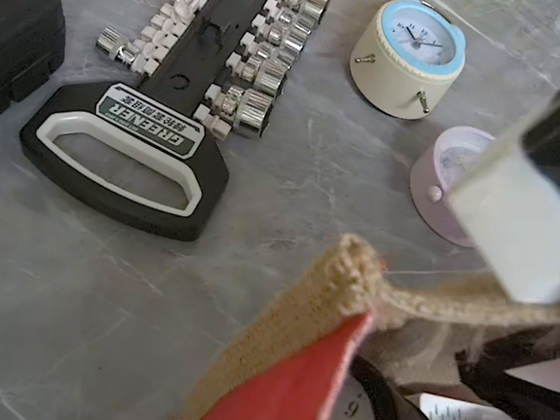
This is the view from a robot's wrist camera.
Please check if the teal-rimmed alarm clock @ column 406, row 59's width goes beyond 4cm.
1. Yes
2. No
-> 1
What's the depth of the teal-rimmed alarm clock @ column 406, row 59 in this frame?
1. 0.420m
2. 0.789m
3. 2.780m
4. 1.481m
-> 1
